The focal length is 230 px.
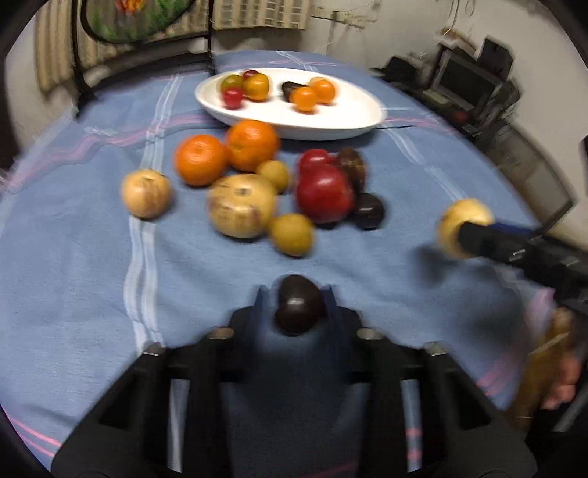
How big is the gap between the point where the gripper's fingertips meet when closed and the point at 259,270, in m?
0.024

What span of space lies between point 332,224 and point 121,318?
0.158m

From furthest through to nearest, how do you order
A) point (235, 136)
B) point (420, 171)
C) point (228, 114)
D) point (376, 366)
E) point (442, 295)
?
point (420, 171) → point (228, 114) → point (235, 136) → point (442, 295) → point (376, 366)

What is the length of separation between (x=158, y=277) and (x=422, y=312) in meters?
0.173

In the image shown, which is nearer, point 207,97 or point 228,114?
point 228,114

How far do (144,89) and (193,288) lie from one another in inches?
18.21

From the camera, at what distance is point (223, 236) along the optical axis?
146 millimetres

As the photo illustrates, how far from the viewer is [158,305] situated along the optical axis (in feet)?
0.358

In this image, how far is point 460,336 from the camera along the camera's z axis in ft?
0.383

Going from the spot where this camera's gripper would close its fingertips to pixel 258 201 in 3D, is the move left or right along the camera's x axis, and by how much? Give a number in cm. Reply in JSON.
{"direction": "left", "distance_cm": 2.1}

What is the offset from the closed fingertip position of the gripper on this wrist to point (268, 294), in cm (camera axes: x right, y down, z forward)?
(-1.4, 0.0, -0.5)

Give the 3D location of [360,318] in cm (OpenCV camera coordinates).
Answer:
(2.9, 3.8, 9.1)

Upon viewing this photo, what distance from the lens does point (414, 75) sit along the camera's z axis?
36.34 inches

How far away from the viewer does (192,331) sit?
10.5 centimetres

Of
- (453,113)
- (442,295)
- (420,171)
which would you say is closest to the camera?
(442,295)

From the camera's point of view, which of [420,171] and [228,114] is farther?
[420,171]

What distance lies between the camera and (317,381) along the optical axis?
0.099 m

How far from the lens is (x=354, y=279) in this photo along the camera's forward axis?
13.9cm

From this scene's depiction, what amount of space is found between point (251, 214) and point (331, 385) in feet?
0.349

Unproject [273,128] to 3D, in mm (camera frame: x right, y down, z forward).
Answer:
(-19, -95, 190)

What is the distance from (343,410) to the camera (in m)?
0.089

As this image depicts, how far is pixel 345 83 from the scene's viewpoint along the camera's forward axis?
320mm

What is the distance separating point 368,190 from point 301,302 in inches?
5.07

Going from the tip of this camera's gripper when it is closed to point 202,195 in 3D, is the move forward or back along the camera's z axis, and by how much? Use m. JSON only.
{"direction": "forward", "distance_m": 0.036}

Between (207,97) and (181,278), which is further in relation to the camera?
(207,97)

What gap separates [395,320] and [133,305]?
0.529 ft

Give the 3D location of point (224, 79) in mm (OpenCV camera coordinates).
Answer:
(-97, -213, 250)
